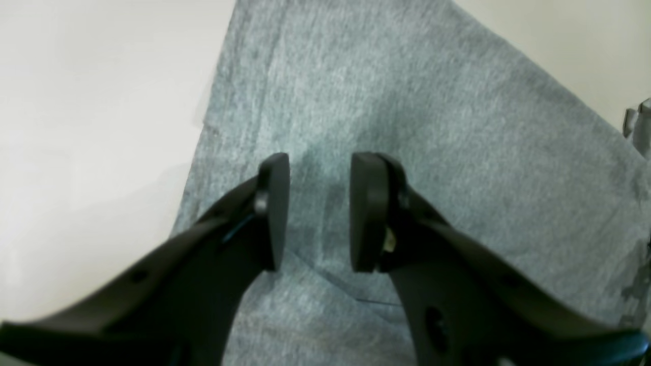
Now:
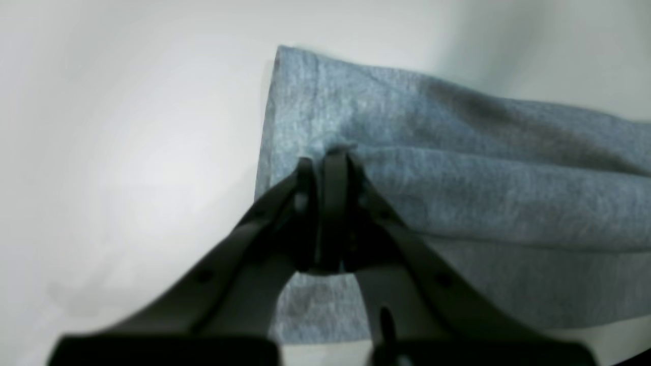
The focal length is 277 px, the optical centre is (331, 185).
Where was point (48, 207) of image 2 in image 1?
out of view
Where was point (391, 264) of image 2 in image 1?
on the gripper
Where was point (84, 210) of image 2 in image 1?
out of view
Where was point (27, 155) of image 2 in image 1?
out of view
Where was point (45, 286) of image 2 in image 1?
out of view
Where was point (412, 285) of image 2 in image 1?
on the gripper
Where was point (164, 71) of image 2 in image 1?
[92, 111]
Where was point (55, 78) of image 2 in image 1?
out of view
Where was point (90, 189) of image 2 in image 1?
out of view
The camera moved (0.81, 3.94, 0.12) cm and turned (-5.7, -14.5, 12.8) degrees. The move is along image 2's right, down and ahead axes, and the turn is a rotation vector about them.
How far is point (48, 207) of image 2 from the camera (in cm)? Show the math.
Match in image 1: out of view, so can't triangulate
Depth ≈ 17.3 cm
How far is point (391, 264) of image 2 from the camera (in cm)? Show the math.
Match in image 1: it moves with the camera, so can't triangulate
Depth ≈ 7.5 cm
